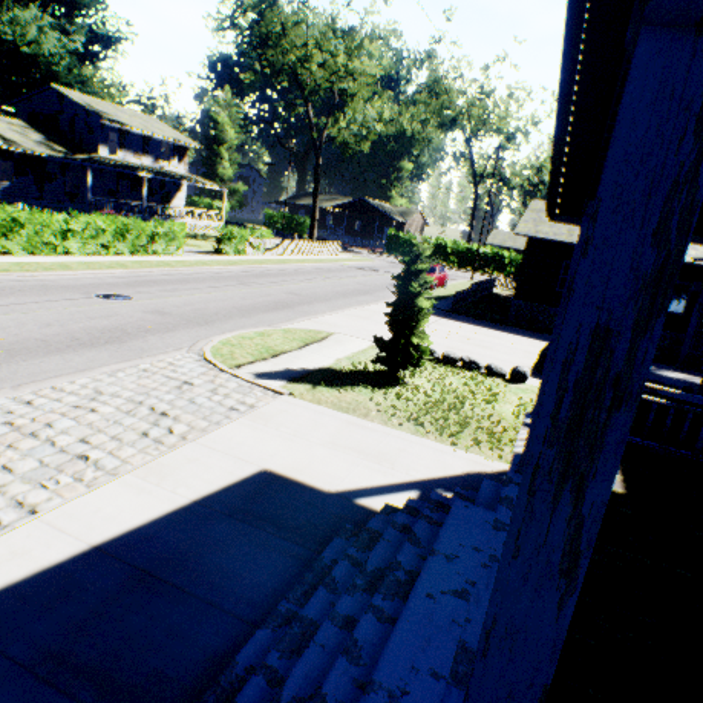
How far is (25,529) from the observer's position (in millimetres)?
5670

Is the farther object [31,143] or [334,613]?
[31,143]

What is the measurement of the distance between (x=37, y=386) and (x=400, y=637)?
27.4 feet

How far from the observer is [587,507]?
1098mm

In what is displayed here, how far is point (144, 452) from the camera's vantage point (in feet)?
24.8

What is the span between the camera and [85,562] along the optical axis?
5298mm

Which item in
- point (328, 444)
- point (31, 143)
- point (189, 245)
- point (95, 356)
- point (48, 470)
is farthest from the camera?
point (31, 143)

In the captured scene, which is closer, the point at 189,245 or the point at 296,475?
the point at 296,475

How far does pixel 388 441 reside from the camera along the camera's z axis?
9094 millimetres

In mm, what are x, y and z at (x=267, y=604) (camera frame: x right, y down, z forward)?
(-836, 2553, 5052)

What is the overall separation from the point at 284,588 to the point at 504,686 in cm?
447

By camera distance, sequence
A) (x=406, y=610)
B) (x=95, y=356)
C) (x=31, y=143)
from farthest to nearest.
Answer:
(x=31, y=143) → (x=95, y=356) → (x=406, y=610)

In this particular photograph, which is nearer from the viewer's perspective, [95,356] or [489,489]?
[489,489]

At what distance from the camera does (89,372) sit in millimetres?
10172

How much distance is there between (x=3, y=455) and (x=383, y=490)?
17.0 ft

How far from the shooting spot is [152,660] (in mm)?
4312

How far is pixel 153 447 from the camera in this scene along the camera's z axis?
7.71m

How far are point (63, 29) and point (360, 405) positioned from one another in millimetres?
60037

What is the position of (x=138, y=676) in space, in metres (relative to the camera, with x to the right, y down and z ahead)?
(-1.73, 2.65, 4.17)

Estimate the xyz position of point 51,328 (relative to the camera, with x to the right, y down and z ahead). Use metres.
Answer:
(-7.33, -0.57, 12.57)

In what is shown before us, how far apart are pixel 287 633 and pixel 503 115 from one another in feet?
224

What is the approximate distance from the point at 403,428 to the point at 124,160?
44.6 metres

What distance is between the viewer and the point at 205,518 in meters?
6.25
